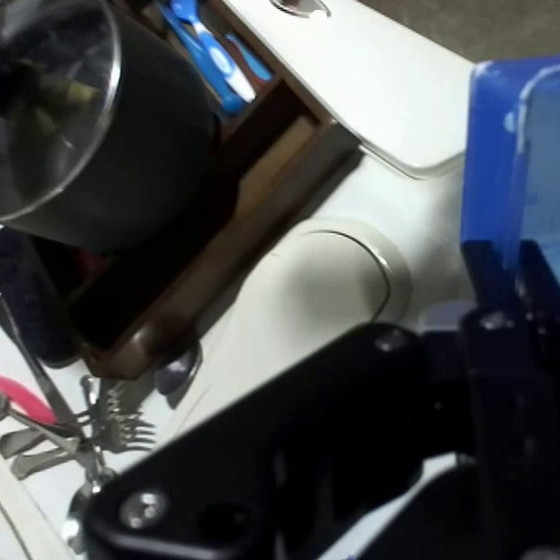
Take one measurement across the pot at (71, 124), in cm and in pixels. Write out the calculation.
True size ≈ 17.0 cm
Edge pixels: (2, 223), (138, 23)
Apparent size = √((138 - 2)² + (223 - 23)²) = 242 px
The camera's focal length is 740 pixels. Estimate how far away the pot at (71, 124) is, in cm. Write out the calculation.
Distance from the camera = focal length × true size / apparent size = 740 × 17.0 / 242 = 52.0 cm
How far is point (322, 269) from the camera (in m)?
0.566
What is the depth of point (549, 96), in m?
0.155
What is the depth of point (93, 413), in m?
0.657
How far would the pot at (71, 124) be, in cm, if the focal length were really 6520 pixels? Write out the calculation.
Distance from the camera = focal length × true size / apparent size = 6520 × 17.0 / 242 = 458.0 cm
